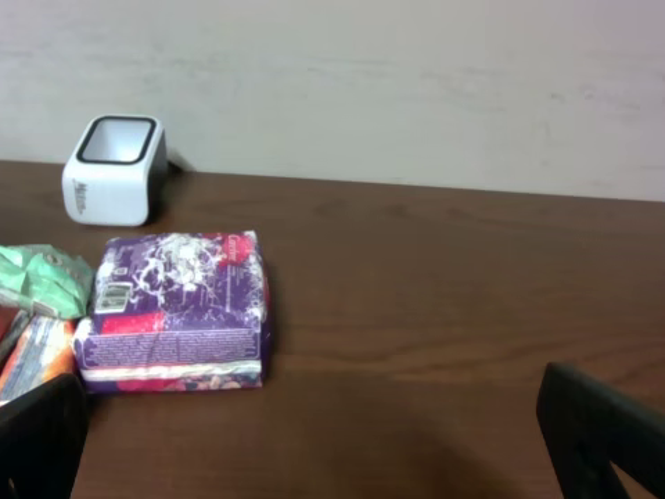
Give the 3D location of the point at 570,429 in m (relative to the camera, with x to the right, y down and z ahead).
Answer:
(0.045, 0.034, 0.089)

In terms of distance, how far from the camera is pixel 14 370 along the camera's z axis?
0.234 metres

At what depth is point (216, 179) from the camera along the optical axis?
23.06 inches

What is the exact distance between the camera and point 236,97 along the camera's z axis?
55.3cm

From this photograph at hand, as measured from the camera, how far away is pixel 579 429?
0.086m

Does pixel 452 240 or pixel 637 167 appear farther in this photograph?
pixel 637 167

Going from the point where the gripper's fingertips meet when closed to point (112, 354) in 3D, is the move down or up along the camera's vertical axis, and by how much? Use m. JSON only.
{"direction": "down", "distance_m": 0.028}

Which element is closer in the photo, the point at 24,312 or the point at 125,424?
the point at 125,424

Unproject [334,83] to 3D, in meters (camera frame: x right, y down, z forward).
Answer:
(0.002, -0.202, 0.547)

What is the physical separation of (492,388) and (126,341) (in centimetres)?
24.4

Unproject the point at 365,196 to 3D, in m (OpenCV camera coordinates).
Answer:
(0.040, -0.068, 0.573)

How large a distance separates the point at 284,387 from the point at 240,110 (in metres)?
0.383

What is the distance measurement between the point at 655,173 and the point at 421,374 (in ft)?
1.626

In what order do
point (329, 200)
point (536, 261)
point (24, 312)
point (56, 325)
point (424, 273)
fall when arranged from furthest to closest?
1. point (329, 200)
2. point (536, 261)
3. point (424, 273)
4. point (24, 312)
5. point (56, 325)

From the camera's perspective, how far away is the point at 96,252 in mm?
419

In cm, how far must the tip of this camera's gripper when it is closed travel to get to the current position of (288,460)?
18.5

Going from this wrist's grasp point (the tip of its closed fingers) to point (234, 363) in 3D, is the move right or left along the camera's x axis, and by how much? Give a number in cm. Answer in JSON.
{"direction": "left", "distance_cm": 5.6}

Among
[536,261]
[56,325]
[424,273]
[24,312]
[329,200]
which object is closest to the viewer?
[56,325]

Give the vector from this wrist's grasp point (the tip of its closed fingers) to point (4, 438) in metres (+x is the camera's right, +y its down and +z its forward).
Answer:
(-0.045, -0.005, -0.028)

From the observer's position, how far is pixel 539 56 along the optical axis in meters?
0.533

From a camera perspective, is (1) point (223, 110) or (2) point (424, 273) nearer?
(2) point (424, 273)

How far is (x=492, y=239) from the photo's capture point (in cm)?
50.5

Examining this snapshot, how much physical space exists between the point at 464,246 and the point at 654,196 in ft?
1.087

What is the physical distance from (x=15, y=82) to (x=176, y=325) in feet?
1.591

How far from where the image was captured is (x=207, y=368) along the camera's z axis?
0.278 m

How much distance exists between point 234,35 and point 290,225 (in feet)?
0.772

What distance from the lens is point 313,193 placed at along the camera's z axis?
57.0cm
